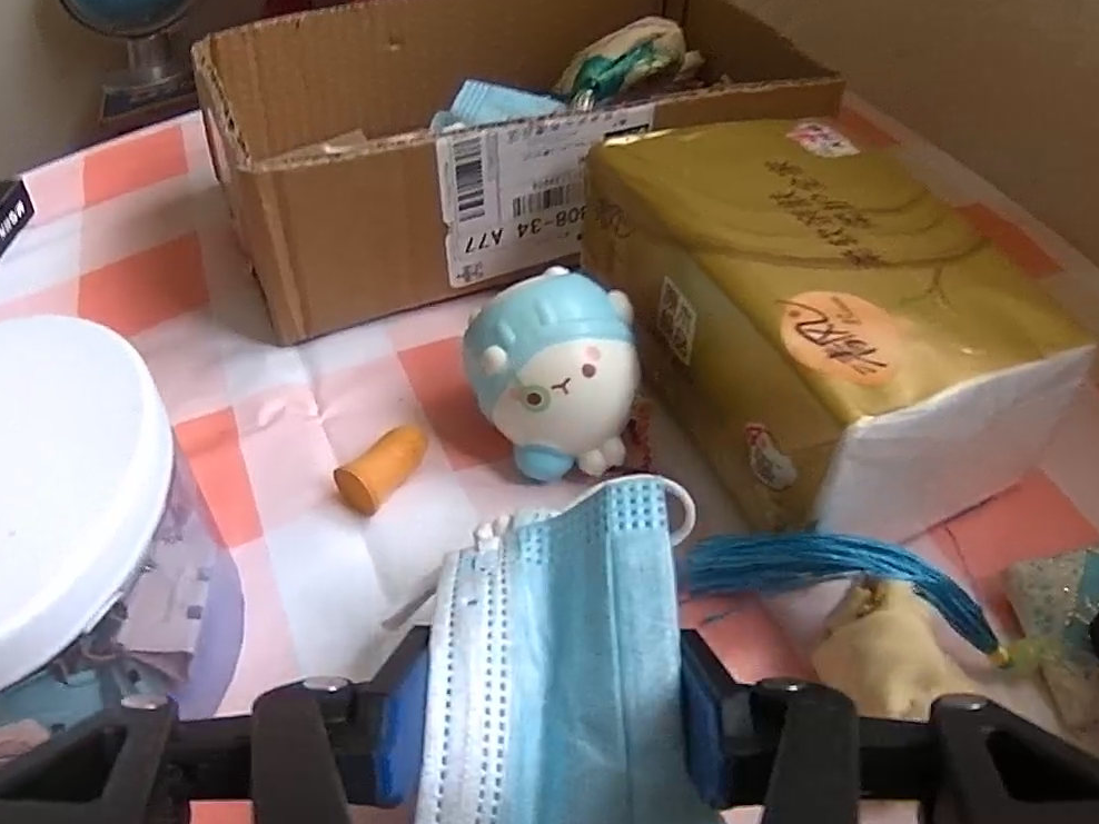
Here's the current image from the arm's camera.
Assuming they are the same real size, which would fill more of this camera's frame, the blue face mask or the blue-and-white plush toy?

the blue face mask

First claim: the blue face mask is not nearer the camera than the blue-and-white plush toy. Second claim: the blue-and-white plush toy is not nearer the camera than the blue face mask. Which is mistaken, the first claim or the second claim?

the first claim

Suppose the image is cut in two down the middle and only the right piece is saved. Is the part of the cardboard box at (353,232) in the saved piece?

no

